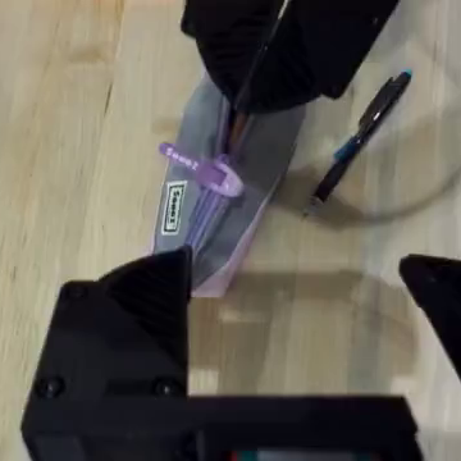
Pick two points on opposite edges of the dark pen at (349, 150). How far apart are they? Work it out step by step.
Actual span ≈ 14.4 cm
Endpoints: (305, 214), (406, 71)
Apparent span = √((406 - 305)² + (214 - 71)²) = 175 px
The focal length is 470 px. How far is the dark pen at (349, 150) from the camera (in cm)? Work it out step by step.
Depth = focal length · actual span / apparent span = 470 · 14.4 / 175 = 38.7 cm
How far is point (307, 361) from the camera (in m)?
0.36
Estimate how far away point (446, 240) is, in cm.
36.1
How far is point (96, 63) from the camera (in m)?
0.43
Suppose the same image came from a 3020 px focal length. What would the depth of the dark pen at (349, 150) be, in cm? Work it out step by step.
Depth = focal length · actual span / apparent span = 3020 · 14.4 / 175 = 248.5 cm
